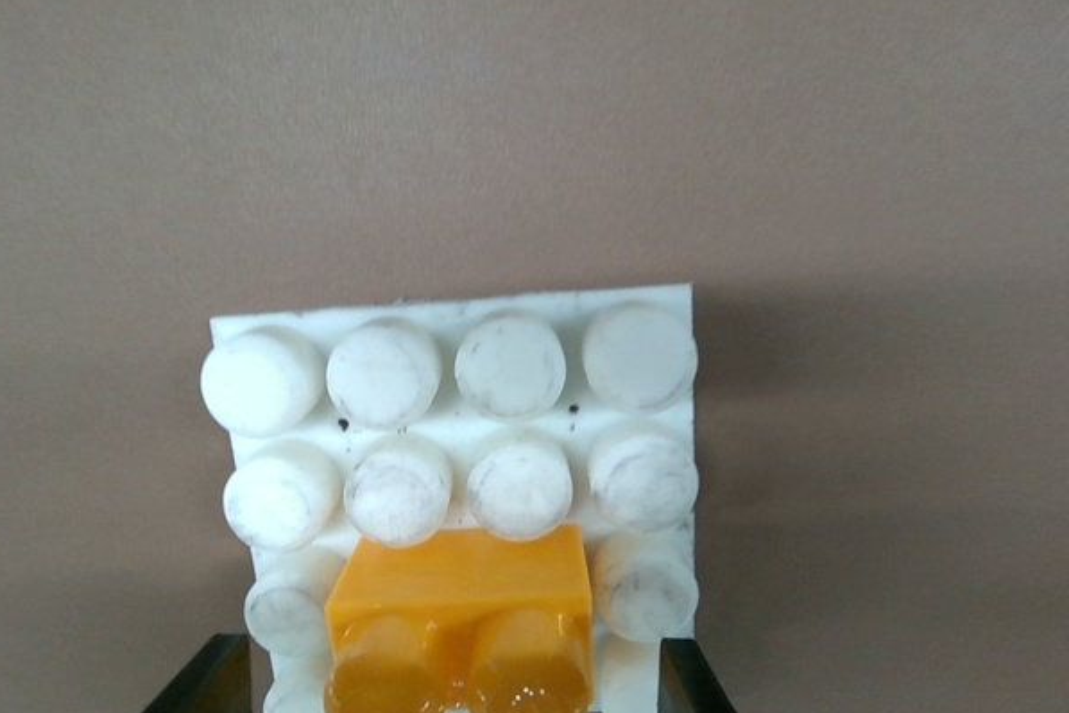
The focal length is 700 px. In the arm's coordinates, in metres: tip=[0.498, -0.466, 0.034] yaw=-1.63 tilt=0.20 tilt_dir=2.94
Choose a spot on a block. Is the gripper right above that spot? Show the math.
Block: at (461, 644)
Going straight down, the gripper lands at: (458, 653)
Error right in the image ≈ 0.001 m
Error up in the image ≈ 0.003 m
Image right, in the arm's axes = (cos(yaw), sin(yaw)) = (cos(-1.63), sin(-1.63)) = (-0.059, -0.998)
Image up, in the arm's axes = (-sin(yaw), cos(yaw)) = (0.998, -0.059)
Move = error right × image right + error up × image up = 0.001 × (-0.059, -0.998) + 0.003 × (0.998, -0.059) = (0.003, -0.001) m
New position = tip + move = (0.498, -0.466) + (0.003, -0.001) = (0.501, -0.467) m
Distance to move = √(0.003² + (-0.001)²) = 0.003 m
Lined up (within 0.02 m)? 0.003 < 0.02, so yes
